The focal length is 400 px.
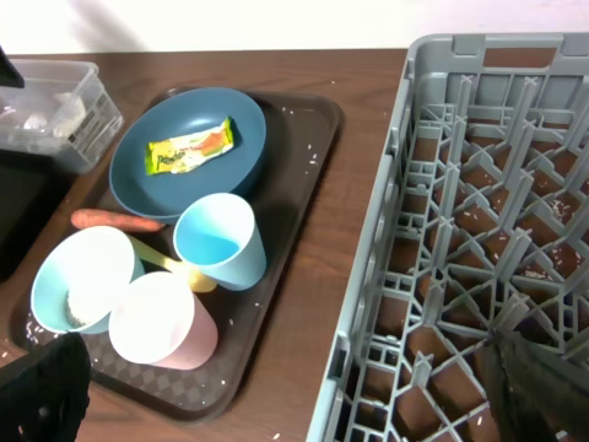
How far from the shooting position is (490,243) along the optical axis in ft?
1.243

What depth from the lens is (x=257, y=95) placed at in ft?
1.832

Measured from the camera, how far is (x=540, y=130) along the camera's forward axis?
420 millimetres

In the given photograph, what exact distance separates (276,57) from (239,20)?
7.6 centimetres

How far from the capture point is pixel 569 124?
1.408ft

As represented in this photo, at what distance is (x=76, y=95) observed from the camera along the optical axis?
1.672 feet

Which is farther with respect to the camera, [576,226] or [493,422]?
[576,226]

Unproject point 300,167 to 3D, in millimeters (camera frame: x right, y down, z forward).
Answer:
(6, -64, 482)

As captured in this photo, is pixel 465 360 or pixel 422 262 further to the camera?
pixel 422 262

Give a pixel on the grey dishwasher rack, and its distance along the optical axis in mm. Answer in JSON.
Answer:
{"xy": [527, 184], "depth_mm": 321}

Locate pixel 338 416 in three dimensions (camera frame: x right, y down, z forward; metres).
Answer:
(0.029, 0.133, 0.272)

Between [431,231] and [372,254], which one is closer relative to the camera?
[372,254]

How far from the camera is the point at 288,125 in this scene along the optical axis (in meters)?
0.523

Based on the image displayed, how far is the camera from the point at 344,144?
19.26 inches

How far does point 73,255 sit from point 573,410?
18.57 inches

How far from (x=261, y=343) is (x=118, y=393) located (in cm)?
14.8

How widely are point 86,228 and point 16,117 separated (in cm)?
40.2

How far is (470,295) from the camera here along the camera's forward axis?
34.9cm
